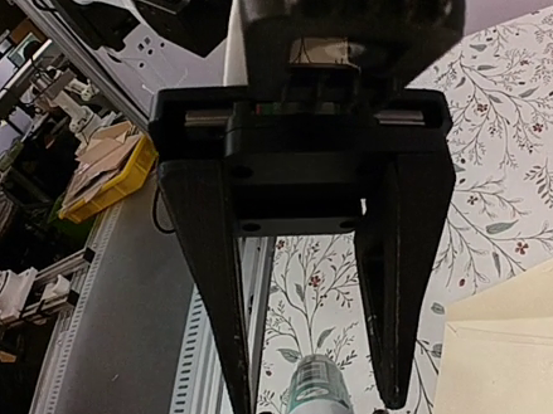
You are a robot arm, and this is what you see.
Q1. quick check: point 260,295 or point 454,364 closer to cam?
A1. It looks like point 454,364 is nearer.

Q2. How far away does point 63,98 sit from the point where this was shot?
A2. That's 51.6 inches.

Q3. What's the as-the-crow-flies distance from point 260,295 to point 63,98?
A3. roughly 45.1 inches

Q4. Between point 454,364 and point 150,393, how far is it?
A4. Just about 16.2 inches.

